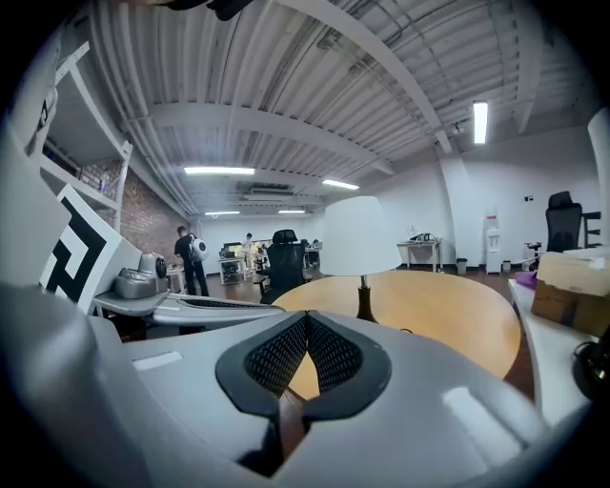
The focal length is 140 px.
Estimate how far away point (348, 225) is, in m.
0.310
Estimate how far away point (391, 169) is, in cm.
348.2
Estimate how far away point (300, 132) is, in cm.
204.3
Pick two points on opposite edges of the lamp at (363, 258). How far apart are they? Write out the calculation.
True span ≈ 17.7 cm
Edge pixels: (325, 274), (396, 245)
Span in pixels = √((396 - 325)² + (274 - 245)²) = 77 px
